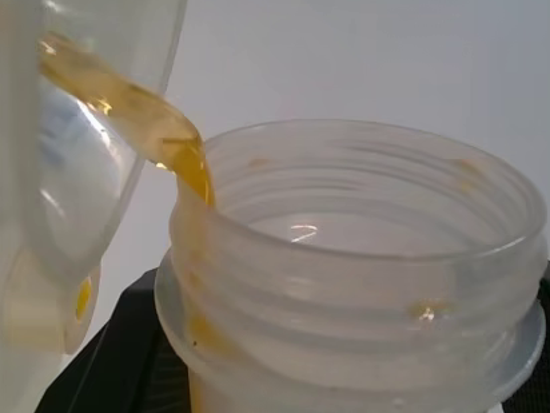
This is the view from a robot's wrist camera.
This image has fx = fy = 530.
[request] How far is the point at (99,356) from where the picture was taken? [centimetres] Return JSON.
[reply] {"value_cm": 6.7}
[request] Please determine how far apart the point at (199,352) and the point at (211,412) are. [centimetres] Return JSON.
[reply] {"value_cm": 1.0}
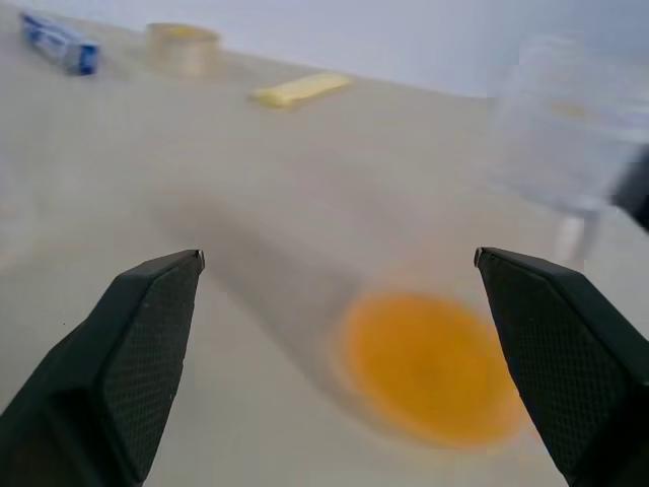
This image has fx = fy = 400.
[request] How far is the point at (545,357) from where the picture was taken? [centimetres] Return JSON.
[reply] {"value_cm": 7.2}
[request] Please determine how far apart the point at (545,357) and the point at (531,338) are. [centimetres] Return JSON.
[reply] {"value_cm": 0.5}
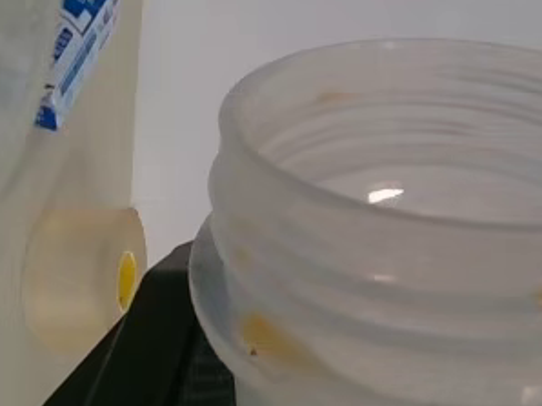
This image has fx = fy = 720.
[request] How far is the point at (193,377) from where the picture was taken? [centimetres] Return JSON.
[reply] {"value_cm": 6.7}
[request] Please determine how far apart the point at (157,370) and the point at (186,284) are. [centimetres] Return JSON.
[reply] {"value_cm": 1.1}
